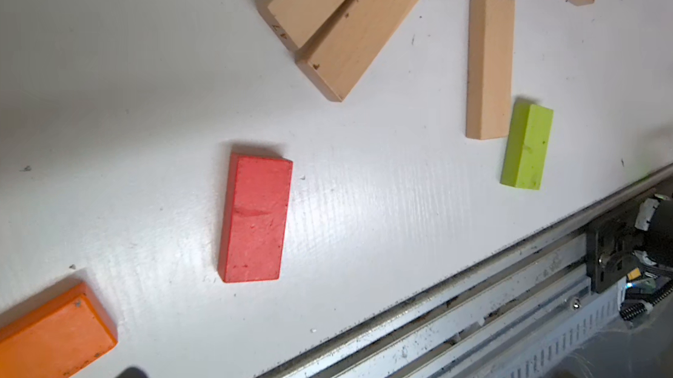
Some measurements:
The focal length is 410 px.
Let me know the depth of the red plank near column 254, row 217. [meters] Format: JSON
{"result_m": 0.202}
More than 0.02m wide: is that true of the red plank near column 254, row 217? Format: JSON
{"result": true}
I need the length of the red plank near column 254, row 217. [meters] Format: JSON
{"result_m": 0.060}
